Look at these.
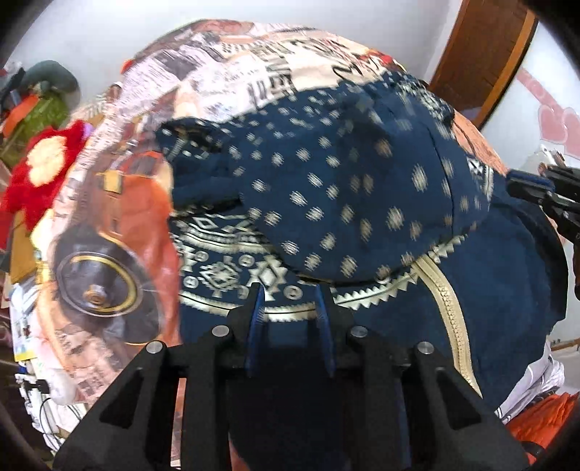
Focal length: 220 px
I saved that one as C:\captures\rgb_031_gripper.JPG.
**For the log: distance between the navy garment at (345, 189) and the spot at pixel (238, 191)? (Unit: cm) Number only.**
11.1

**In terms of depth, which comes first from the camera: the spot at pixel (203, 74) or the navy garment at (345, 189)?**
navy garment at (345, 189)

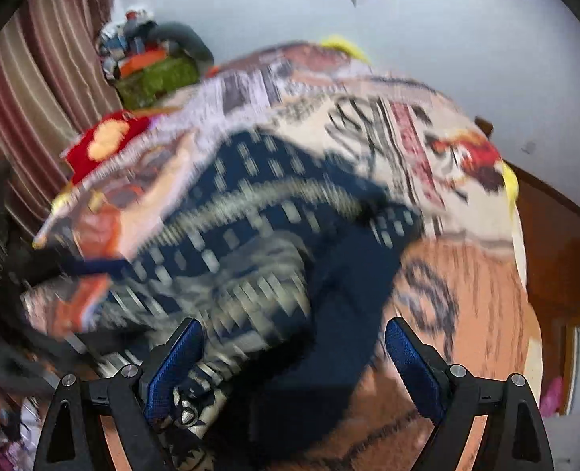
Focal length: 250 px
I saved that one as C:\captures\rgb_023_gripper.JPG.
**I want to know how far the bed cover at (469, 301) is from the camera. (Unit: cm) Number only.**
17.0

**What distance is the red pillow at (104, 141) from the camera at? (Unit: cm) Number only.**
50.1

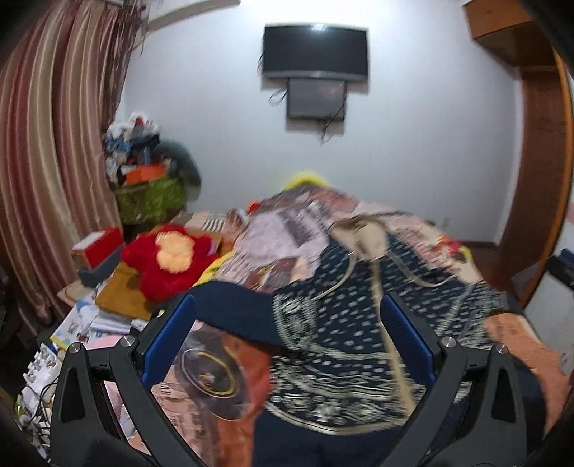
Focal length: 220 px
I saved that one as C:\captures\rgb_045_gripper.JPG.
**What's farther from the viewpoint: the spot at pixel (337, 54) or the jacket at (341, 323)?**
spot at pixel (337, 54)

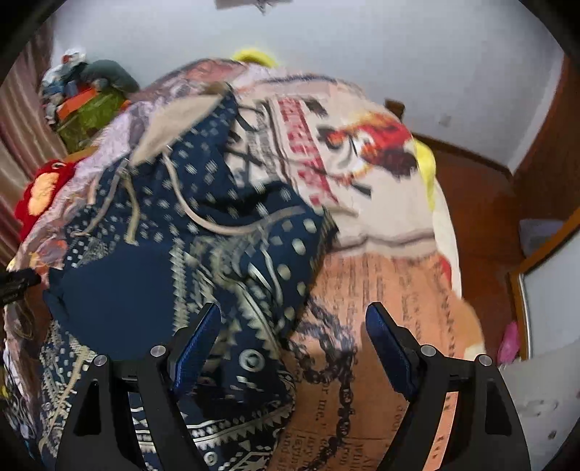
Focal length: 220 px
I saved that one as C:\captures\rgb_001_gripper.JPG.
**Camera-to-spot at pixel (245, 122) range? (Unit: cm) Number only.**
29.5

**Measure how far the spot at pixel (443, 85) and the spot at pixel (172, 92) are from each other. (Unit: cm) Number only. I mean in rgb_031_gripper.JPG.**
237.1

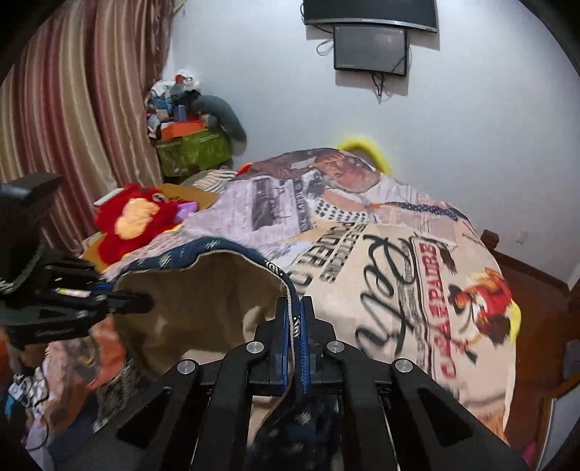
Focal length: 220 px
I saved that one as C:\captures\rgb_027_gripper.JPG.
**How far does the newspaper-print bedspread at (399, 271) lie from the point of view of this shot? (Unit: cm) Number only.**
32.6

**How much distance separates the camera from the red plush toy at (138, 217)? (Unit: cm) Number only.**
52.4

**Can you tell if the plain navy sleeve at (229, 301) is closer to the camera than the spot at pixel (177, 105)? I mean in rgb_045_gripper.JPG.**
Yes.

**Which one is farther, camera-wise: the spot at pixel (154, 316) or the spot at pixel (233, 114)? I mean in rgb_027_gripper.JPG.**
spot at pixel (233, 114)

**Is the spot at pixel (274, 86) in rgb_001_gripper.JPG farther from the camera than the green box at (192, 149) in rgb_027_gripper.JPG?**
No.

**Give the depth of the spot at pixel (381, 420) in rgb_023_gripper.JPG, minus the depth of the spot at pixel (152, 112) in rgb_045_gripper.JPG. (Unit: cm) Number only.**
-129.7

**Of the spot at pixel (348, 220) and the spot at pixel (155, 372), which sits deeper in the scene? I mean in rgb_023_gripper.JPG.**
spot at pixel (348, 220)

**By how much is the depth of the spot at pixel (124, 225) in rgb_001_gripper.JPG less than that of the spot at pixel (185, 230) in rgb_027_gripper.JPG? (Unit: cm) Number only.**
23.9

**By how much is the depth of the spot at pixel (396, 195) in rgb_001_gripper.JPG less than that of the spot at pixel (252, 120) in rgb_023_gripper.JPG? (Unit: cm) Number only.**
12.3

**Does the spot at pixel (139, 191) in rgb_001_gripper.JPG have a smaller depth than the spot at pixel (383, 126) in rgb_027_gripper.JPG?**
Yes.

